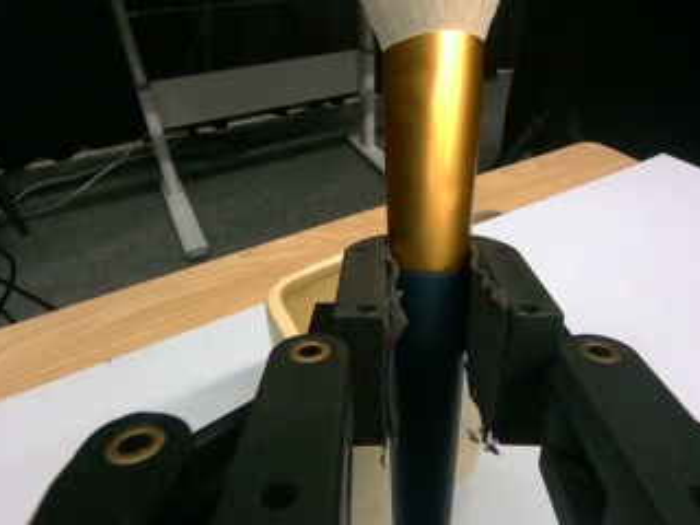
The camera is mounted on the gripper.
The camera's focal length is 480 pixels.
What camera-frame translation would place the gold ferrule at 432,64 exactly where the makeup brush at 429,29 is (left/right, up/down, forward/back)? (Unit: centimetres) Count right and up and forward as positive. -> 0.0, 0.6, 0.1
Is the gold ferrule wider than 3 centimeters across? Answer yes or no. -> no
